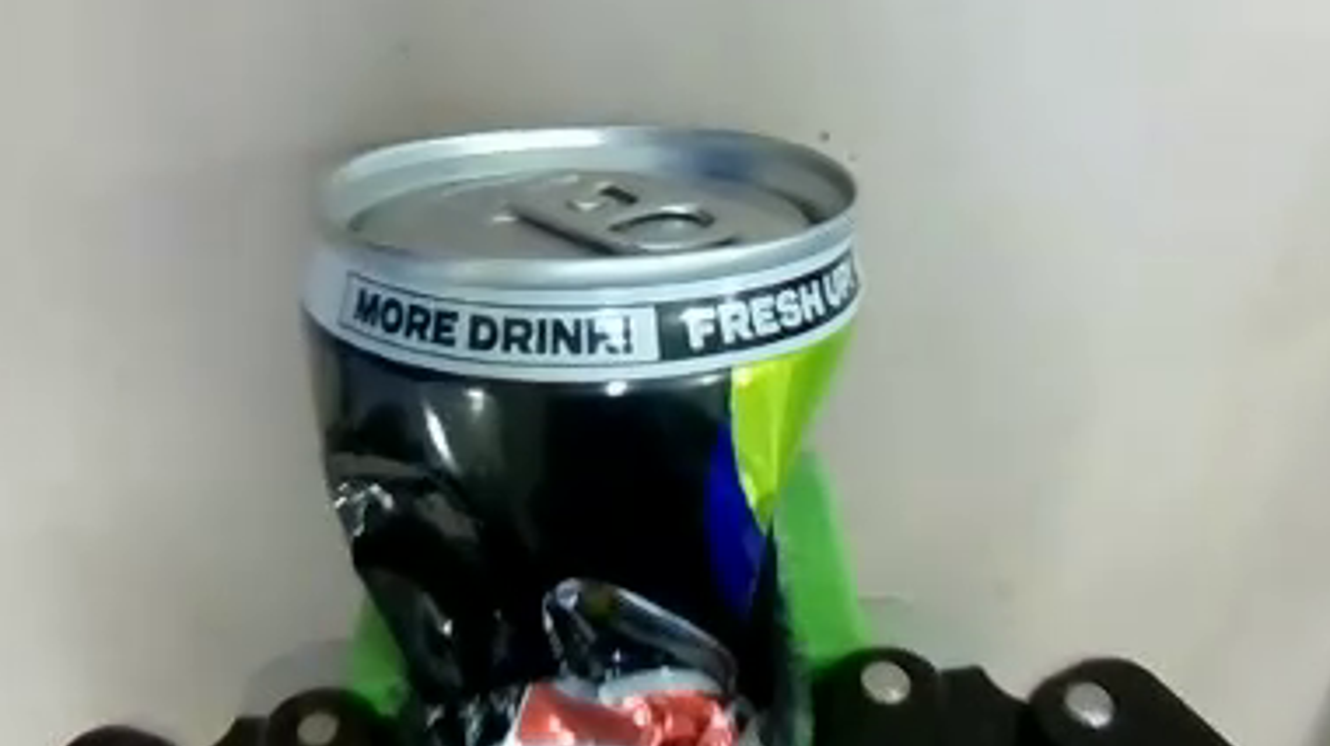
narrower than 0.09 m, the can seen at (572, 330)?

Yes

